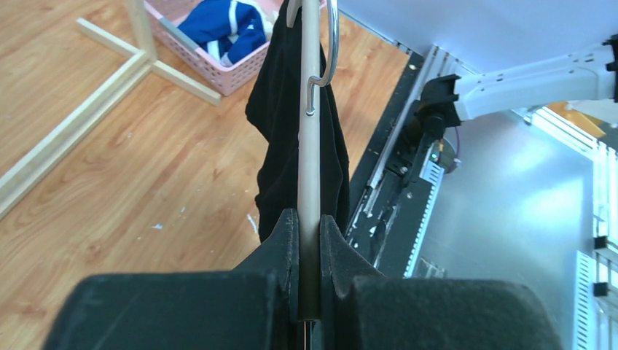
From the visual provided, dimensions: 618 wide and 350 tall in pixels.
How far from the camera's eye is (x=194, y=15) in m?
0.542

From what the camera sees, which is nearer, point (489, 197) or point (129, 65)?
point (129, 65)

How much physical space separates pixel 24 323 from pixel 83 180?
189 millimetres

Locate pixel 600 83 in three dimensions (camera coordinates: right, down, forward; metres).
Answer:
(0.367, -0.121, 0.399)

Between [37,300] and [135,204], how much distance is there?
0.156 m

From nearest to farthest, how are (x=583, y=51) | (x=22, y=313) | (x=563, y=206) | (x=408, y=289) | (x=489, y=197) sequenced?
1. (x=408, y=289)
2. (x=22, y=313)
3. (x=583, y=51)
4. (x=489, y=197)
5. (x=563, y=206)

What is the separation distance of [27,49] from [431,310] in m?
0.709

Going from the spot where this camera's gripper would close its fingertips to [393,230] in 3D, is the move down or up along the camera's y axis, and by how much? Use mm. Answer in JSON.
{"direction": "down", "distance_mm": 74}

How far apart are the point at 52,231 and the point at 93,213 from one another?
0.051m

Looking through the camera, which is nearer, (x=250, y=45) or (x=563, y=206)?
(x=250, y=45)

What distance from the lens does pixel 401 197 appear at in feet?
1.927

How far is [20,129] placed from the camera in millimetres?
457

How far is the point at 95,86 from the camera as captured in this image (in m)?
0.514

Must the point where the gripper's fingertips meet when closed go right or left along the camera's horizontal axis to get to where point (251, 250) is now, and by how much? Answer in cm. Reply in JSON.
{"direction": "left", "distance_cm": 9.5}

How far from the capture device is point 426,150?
0.614 metres

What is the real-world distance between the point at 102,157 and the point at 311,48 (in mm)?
443

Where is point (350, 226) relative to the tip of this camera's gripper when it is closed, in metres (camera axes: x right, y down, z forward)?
(0.062, 0.064, 0.392)

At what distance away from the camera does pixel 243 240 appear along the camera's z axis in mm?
482

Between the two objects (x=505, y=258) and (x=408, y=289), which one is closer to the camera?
(x=408, y=289)

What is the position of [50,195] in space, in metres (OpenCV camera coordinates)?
(-0.368, 0.024, 0.434)

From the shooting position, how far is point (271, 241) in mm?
103

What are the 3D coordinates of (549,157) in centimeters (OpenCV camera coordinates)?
(56.7, -5.1, 75.3)

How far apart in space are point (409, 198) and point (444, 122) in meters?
0.151

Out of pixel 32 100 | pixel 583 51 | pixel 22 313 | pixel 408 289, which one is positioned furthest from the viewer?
pixel 32 100

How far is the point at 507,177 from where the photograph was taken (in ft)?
2.253

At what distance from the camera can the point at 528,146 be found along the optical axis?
747 millimetres

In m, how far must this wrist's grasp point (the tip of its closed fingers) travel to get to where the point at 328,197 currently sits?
0.045
